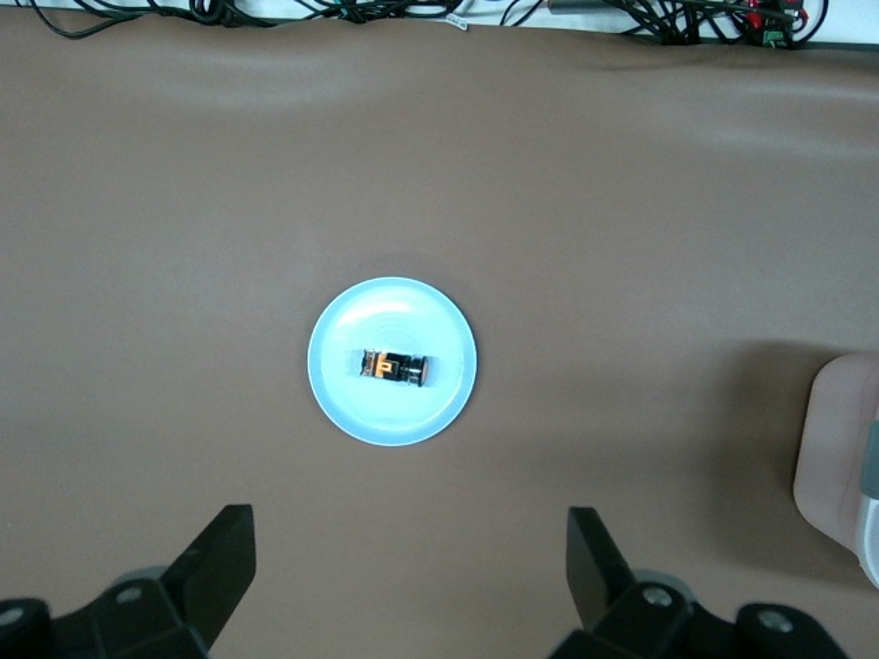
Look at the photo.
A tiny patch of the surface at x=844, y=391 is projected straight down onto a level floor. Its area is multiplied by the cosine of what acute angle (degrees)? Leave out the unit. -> 82
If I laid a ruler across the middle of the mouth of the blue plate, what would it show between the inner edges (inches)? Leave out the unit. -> 7
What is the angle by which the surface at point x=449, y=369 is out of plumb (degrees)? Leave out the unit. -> 84
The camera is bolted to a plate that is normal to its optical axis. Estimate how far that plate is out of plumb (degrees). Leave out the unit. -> 87
